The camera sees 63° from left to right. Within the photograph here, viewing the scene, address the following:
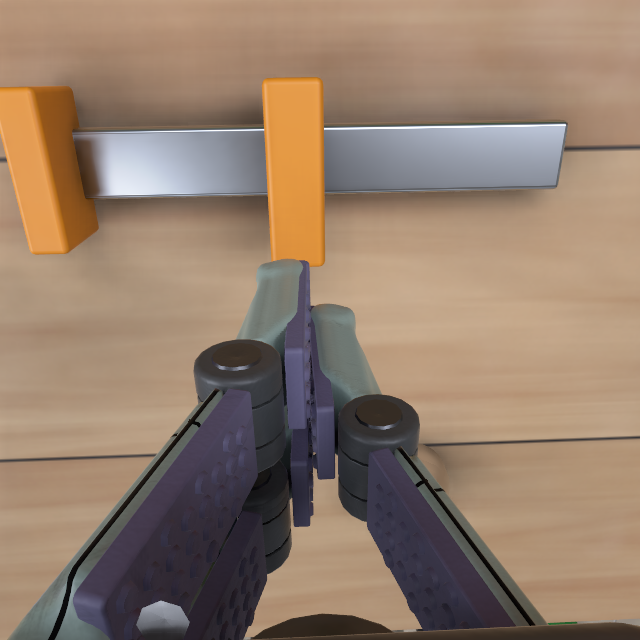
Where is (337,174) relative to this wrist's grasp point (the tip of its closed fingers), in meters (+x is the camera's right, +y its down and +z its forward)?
(0.009, -0.067, 0.071)

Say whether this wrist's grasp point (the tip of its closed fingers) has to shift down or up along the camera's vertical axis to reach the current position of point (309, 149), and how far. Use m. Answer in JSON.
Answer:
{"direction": "up", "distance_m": 0.063}

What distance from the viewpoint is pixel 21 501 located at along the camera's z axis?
286 mm

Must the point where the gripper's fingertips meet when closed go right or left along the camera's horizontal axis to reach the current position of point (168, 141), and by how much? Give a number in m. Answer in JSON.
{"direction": "left", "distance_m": 0.054}

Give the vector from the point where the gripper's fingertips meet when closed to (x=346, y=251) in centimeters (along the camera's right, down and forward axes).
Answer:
(1.5, -4.1, 10.3)

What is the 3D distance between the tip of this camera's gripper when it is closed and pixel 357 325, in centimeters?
12.0

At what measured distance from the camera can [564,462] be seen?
29.0 centimetres

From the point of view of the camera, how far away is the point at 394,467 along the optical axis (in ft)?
0.28

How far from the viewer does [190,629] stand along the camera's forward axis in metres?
0.07

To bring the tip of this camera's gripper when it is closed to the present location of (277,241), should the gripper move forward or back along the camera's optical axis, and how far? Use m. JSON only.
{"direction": "forward", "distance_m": 0.039}

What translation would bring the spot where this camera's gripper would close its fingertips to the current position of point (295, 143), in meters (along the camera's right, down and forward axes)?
(-0.005, -0.064, 0.027)

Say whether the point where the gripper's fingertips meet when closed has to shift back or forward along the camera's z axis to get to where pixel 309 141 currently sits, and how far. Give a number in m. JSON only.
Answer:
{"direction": "forward", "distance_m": 0.026}

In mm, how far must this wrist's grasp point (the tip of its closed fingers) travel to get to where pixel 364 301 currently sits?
117

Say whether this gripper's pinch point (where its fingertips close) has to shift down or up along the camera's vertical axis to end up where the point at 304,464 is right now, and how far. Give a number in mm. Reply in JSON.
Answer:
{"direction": "down", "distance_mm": 18}

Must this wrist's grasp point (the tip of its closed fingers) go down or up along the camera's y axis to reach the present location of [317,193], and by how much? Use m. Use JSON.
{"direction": "up", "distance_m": 0.051}

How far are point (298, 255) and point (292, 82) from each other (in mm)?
52

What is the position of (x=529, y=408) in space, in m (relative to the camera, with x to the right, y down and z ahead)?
(0.109, 0.046, 0.274)

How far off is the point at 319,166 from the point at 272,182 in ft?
0.05

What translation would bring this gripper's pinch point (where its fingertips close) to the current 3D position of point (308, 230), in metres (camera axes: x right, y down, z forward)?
(-0.001, -0.040, 0.038)

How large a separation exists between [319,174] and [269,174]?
0.01 metres
